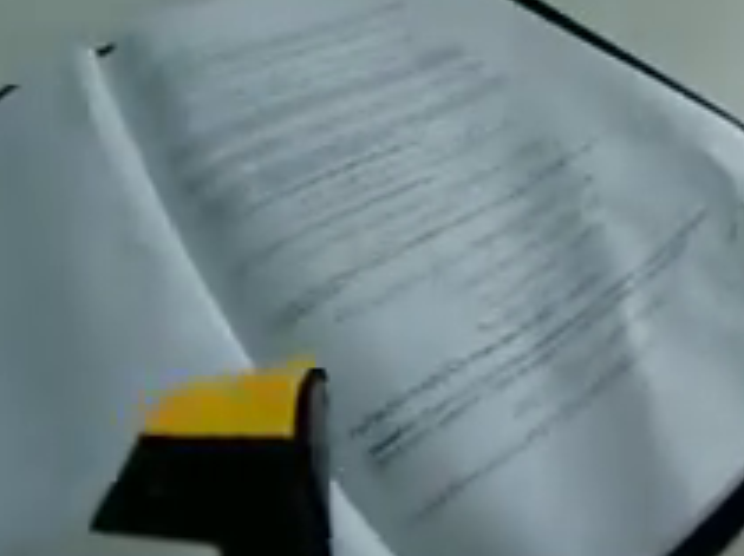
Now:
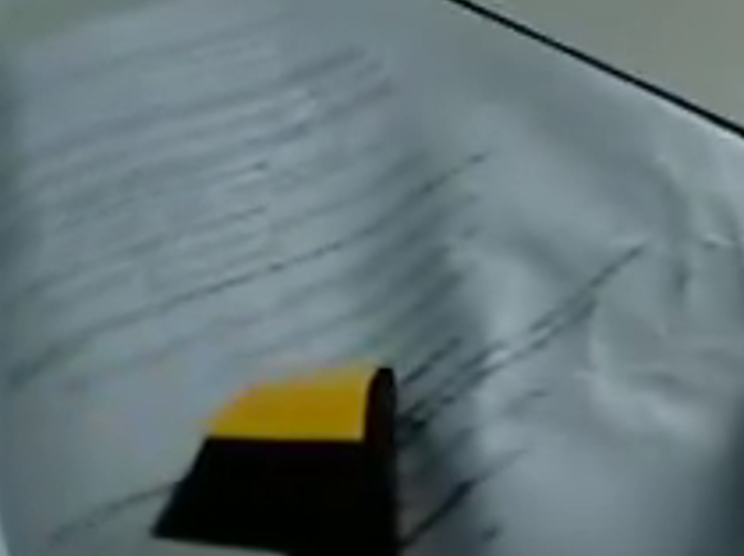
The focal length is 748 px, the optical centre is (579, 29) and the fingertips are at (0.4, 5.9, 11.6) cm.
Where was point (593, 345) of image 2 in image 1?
[668, 312]
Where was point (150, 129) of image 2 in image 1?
[309, 108]
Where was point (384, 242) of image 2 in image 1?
[517, 211]
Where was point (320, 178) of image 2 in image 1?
[465, 159]
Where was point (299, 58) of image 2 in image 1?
[416, 50]
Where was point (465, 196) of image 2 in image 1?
[583, 177]
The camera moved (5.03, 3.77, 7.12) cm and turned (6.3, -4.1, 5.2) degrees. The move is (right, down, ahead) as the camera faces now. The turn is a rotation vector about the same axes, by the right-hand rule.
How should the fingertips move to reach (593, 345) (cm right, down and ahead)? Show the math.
Match in image 1: (668, 312)
Lens distortion: too large to triangulate
Depth ~ 12.4 cm
Right of the camera ~ 0.2 cm
Down from the camera ~ 5.6 cm
Offset = (right, down, depth) - fingertips = (0.2, 5.6, 12.4) - (0.4, 5.9, 11.6) = (-0.2, -0.3, 0.8) cm
Between the fingers? maybe
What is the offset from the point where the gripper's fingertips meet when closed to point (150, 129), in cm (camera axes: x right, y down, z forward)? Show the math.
Match in image 1: (309, 108)
Lens distortion: too large to triangulate
Depth ~ 19.4 cm
Right of the camera ~ -12.7 cm
Down from the camera ~ 3.0 cm
Offset = (right, down, depth) - fingertips = (-12.7, 3.0, 19.4) - (0.4, 5.9, 11.6) = (-13.1, -2.9, 7.8) cm
Between the fingers? no
